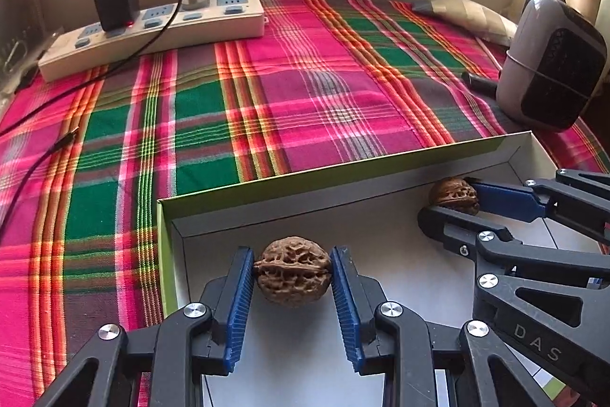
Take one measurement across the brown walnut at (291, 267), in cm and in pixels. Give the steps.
Real span ~ 2.6 cm
Opposite edges: (287, 237), (298, 304)
Span in pixels = sqrt((298 - 287)**2 + (304 - 237)**2) = 68 px
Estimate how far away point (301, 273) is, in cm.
10.2
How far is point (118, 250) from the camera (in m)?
0.13
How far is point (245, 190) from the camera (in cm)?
12.0
